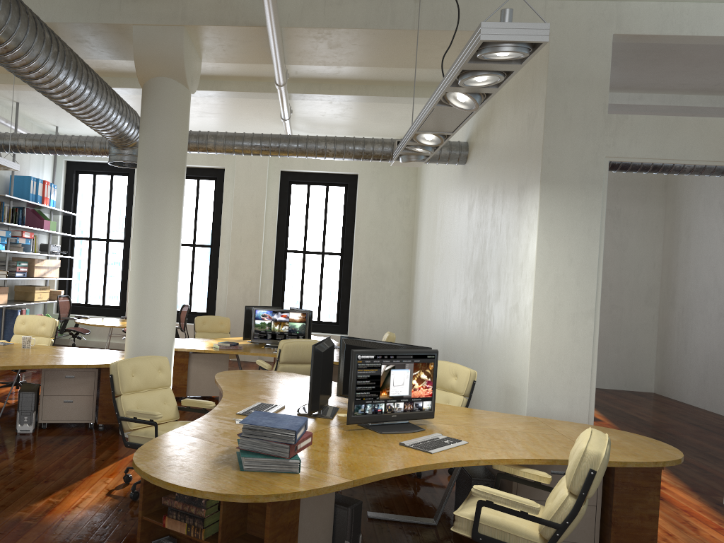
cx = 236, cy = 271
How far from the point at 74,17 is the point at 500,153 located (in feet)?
15.7

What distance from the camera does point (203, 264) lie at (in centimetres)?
1985

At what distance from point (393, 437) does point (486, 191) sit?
14.3 feet

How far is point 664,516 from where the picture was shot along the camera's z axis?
513 cm

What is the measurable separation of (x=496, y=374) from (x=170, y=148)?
4.16 m

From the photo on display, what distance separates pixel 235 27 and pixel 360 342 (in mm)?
3271

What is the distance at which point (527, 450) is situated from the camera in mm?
4046

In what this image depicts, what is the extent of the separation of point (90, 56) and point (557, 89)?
490 centimetres

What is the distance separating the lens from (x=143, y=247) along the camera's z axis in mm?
6432

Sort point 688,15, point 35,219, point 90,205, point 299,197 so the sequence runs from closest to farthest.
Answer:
point 688,15
point 35,219
point 90,205
point 299,197

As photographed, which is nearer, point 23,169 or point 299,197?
point 23,169

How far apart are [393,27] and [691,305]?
8.81 m

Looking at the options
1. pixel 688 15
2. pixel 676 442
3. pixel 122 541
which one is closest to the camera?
pixel 122 541

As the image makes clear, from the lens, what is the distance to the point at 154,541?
3525 mm

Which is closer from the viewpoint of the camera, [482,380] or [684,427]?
[482,380]

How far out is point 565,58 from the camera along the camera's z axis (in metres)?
5.71

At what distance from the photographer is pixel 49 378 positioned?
21.5 ft

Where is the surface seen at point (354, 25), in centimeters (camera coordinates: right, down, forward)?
(111, -232, 593)

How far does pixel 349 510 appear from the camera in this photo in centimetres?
371

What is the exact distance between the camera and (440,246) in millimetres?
9943

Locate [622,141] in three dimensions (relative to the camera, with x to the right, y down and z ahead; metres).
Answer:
(3.47, -1.17, 5.64)

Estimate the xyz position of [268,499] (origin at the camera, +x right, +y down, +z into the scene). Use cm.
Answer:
(15, 106, 291)

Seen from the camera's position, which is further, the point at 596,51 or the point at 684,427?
the point at 684,427
